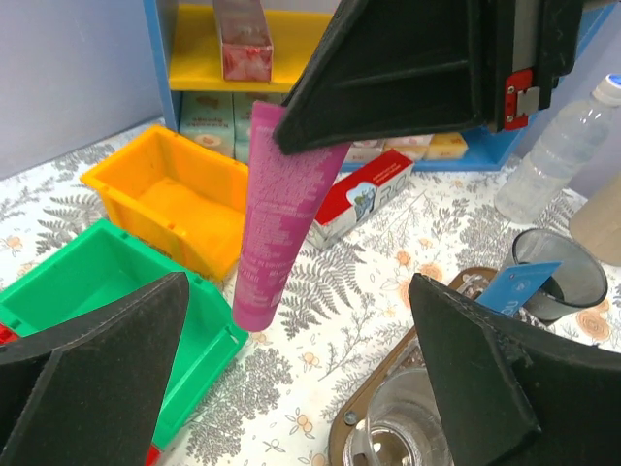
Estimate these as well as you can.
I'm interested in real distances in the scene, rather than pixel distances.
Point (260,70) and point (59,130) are 0.313 m apart.
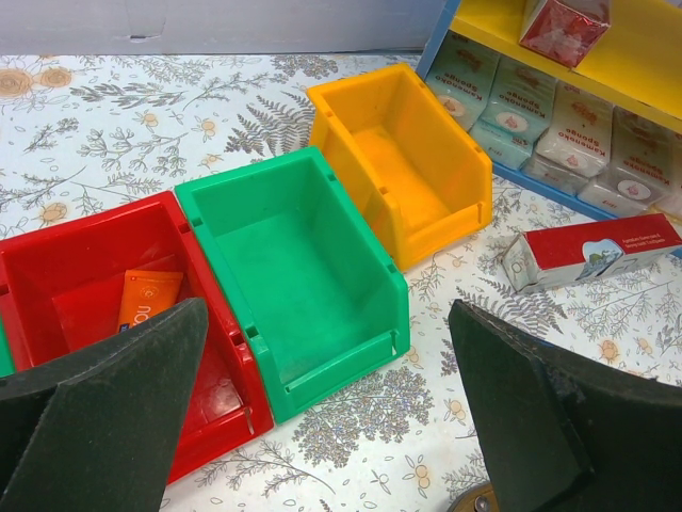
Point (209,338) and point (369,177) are 0.183 m apart.
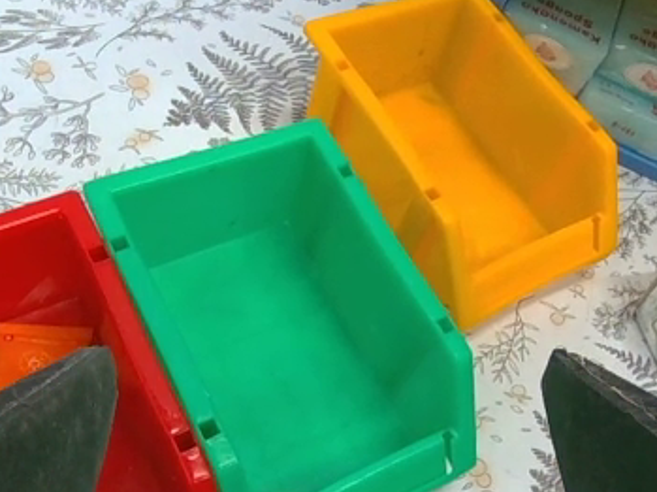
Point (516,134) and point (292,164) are 0.154 m apart.
